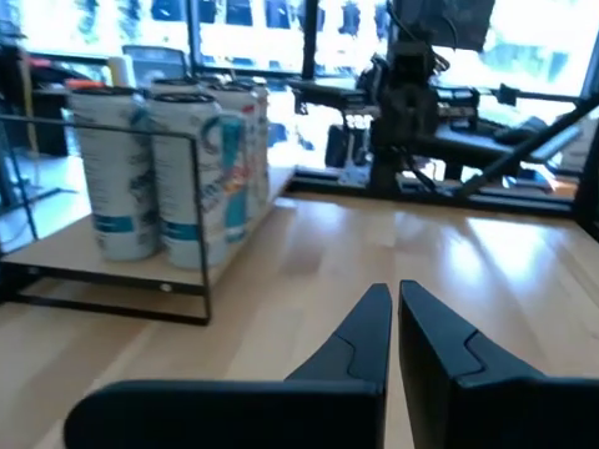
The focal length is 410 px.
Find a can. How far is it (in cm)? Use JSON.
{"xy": [186, 112], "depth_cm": 31.8}
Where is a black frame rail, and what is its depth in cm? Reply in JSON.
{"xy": [20, 273], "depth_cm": 37.9}
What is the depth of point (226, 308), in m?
0.402
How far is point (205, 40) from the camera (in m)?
3.119
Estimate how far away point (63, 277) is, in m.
0.368
